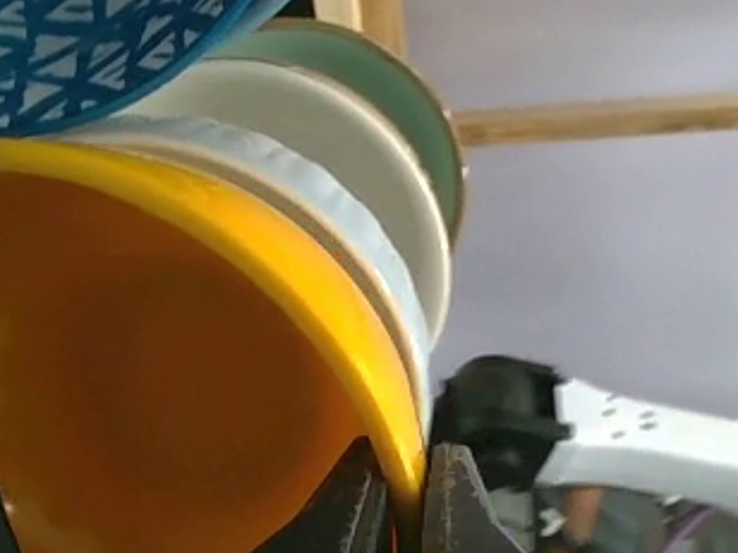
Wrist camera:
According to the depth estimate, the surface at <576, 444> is 0.62 m from the camera.
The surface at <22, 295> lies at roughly 0.17 m from the camera.
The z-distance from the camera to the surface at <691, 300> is 0.92 m.
